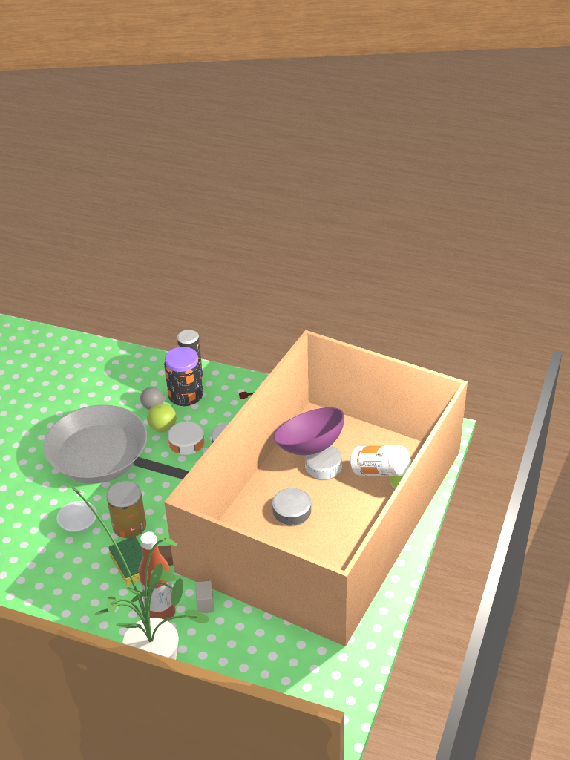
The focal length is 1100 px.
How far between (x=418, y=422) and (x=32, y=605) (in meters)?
0.950

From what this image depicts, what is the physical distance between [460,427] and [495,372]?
124.1cm

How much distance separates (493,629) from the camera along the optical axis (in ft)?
7.121

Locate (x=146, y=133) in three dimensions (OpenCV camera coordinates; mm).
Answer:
(-622, -1106, 4946)

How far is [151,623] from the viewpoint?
6.909ft

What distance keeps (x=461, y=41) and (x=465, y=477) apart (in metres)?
2.918

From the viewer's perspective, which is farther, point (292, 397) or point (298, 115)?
point (298, 115)

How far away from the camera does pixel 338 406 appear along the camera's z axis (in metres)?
2.646

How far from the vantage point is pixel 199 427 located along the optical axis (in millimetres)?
2590

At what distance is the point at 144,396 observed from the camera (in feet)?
8.714

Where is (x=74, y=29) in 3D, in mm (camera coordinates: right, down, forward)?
(-1020, -1700, 5334)

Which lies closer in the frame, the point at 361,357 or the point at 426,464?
the point at 426,464

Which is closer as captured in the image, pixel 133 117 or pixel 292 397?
pixel 292 397

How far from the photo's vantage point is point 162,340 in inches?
151.75

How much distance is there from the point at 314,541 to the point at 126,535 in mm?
406

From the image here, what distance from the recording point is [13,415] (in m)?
2.688

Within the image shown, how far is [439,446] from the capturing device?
2.353 m
